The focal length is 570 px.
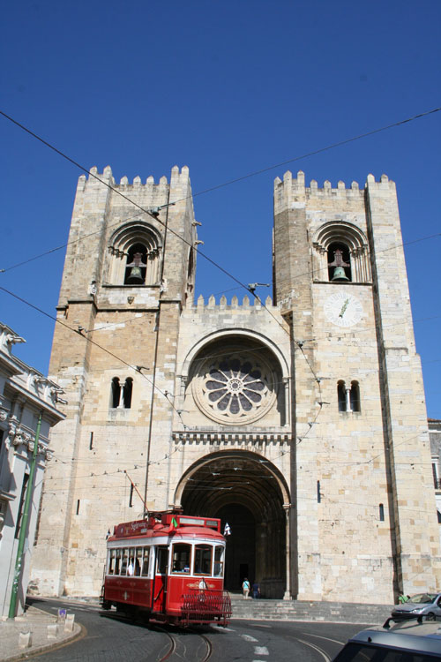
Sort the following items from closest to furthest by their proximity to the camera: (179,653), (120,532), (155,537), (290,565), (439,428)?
(179,653), (155,537), (120,532), (290,565), (439,428)

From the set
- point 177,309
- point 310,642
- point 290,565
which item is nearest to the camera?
point 310,642

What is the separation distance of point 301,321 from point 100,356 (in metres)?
8.08

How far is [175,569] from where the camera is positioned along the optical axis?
11320mm

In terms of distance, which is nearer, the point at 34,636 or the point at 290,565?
the point at 34,636

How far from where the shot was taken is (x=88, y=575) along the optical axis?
19078mm

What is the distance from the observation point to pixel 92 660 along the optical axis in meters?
7.22

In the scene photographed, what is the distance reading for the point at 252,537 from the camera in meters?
26.3

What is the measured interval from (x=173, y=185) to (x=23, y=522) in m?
17.3

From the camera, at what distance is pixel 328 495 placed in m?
19.7

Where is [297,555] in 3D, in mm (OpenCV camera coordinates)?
(2567, 7467, 18797)

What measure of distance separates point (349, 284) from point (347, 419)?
5.86 m

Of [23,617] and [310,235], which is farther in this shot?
[310,235]

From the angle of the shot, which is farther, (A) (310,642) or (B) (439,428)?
(B) (439,428)

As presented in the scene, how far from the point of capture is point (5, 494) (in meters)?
12.6

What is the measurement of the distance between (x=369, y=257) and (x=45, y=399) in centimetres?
1514

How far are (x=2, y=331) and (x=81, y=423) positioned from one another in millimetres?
9062

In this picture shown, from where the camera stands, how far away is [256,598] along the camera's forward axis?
2202 cm

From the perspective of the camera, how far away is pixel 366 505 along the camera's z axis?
1955 cm

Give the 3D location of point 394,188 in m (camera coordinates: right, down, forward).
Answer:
(7.81, -6.39, 25.34)

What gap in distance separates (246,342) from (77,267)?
308 inches

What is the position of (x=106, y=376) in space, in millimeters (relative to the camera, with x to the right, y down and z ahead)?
(-4457, 1772, 22047)

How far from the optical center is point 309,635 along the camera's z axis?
36.7 ft
